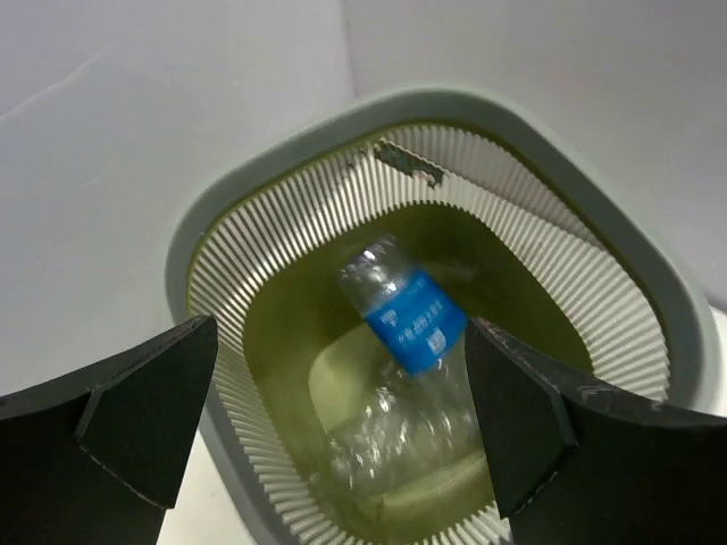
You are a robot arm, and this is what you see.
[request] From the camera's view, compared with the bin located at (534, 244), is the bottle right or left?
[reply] left
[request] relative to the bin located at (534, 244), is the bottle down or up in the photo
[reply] down
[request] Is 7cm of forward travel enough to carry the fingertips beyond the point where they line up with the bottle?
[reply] yes
